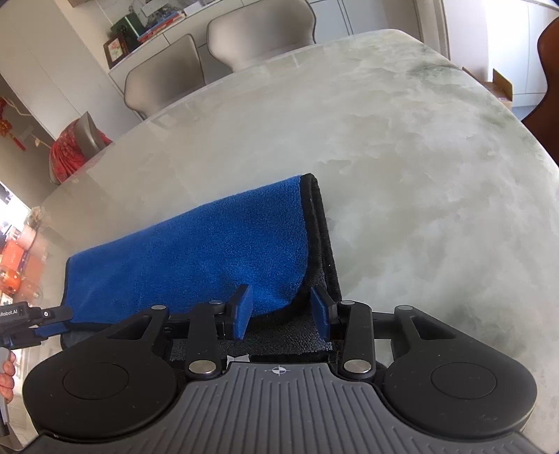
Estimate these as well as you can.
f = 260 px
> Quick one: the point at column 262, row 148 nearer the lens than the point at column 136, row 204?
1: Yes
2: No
1
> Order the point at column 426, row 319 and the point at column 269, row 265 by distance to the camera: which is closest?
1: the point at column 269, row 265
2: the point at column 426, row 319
2
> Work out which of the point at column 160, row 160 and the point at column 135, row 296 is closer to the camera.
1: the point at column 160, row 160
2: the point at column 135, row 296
2
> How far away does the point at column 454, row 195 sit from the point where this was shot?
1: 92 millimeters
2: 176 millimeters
2
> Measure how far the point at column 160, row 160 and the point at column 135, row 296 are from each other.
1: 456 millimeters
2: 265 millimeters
2
